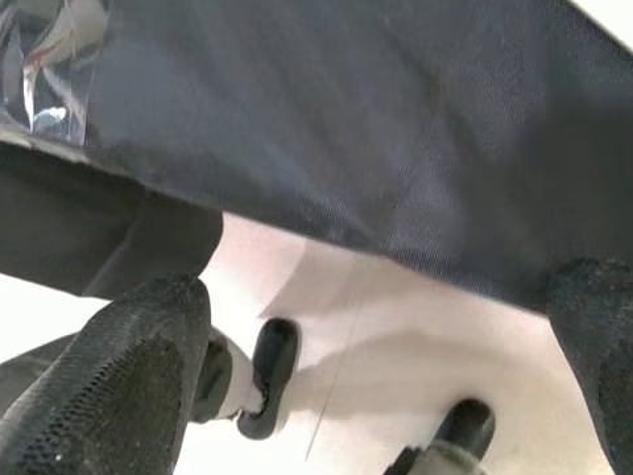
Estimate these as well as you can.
Tell me how far it is between the surface at (281, 70) and the surface at (590, 396). Report lengths in mm. No need to be exact.
Answer: 82
What is the Euclidean distance between the surface at (187, 385) and the surface at (231, 27), in mm? No need to be exact.
Answer: 76
Distance of the surface at (489, 273) from the lens, in mm? No need to be exact.
Answer: 104
How far away does the surface at (430, 78) sit from the point where this was shot, in mm? No need to be exact.
Answer: 101
Quick sanity check: the surface at (231, 27) more than 180 mm out from the camera? (yes/no)
Answer: No
More than 170 mm between the camera and the surface at (206, 317)? (yes/no)
Answer: No
